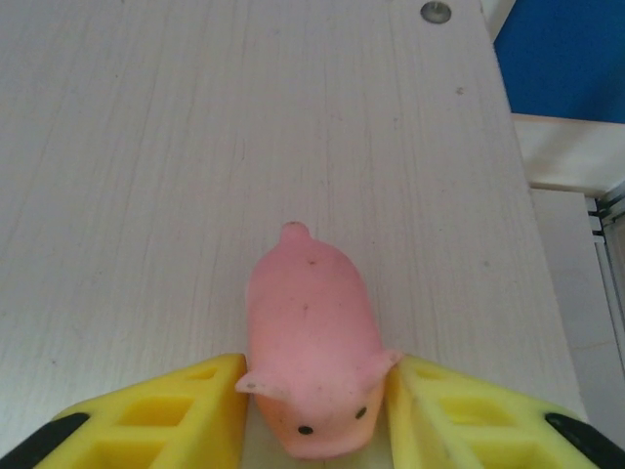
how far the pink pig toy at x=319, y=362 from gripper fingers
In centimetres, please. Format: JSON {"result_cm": 2.7}
